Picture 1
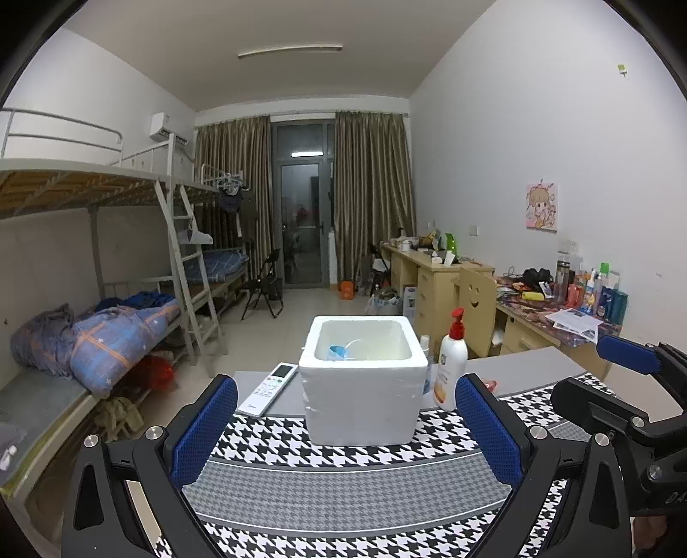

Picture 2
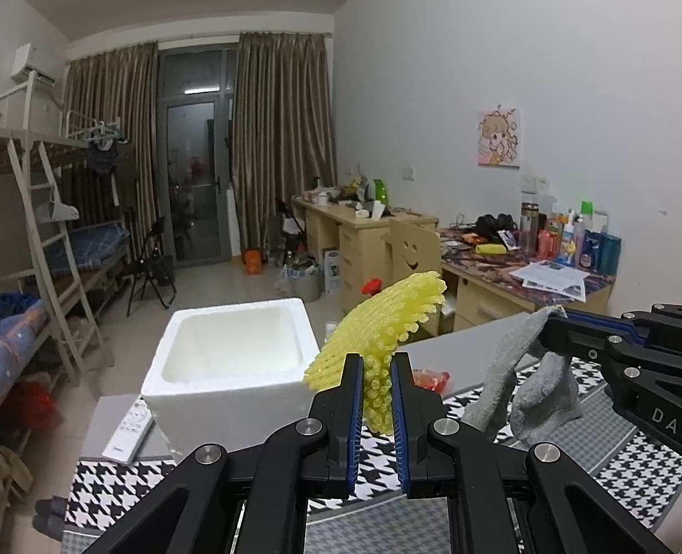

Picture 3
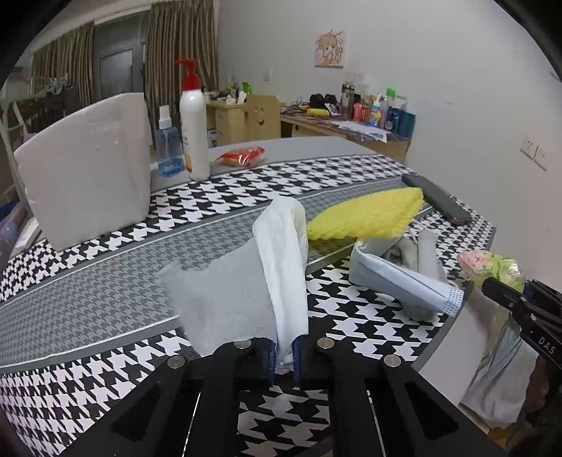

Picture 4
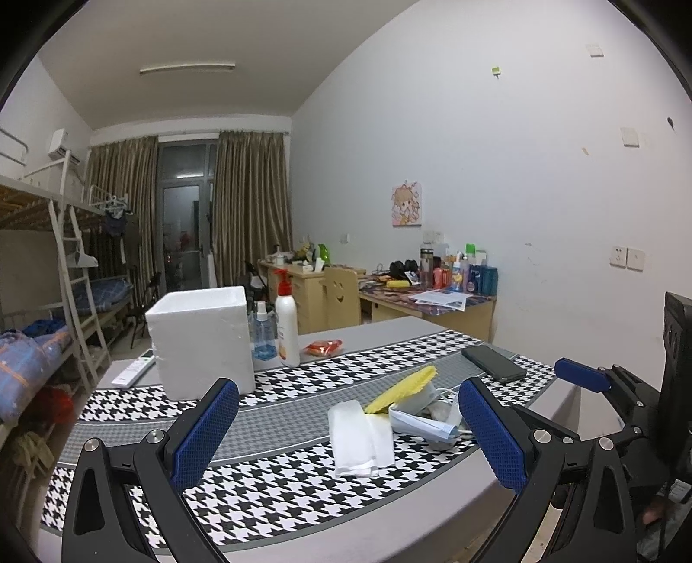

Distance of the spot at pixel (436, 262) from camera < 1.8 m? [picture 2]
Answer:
Yes.
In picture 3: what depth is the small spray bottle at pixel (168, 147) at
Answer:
Around 0.31 m.
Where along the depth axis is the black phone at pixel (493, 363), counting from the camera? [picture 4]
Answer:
Around 0.49 m.
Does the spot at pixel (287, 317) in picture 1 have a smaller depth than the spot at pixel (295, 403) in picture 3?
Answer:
No.
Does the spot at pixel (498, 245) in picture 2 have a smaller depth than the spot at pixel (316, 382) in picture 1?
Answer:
No.
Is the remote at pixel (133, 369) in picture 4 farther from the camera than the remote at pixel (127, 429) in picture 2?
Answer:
Yes.
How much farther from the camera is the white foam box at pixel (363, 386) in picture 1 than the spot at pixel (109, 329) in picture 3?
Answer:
0.22 m.
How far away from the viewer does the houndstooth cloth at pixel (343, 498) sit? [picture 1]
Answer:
Around 0.29 m.
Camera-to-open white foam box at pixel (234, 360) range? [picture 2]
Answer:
Around 0.42 m.
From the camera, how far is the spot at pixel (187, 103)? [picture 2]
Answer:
Around 3.16 m.
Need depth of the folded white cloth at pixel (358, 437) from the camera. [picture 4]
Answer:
Around 0.31 m.
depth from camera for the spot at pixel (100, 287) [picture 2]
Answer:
Around 2.48 m.
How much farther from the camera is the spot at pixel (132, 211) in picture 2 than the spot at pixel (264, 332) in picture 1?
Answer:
0.51 m.
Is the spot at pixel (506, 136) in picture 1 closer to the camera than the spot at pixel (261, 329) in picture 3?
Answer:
No.
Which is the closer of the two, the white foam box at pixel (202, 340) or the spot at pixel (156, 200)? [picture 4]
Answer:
The white foam box at pixel (202, 340).
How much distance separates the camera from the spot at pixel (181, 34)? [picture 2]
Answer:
Around 2.70 m.
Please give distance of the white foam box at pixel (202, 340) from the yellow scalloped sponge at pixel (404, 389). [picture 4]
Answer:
Around 0.31 m.
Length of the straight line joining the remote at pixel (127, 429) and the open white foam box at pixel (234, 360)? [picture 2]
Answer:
Around 0.20 m.
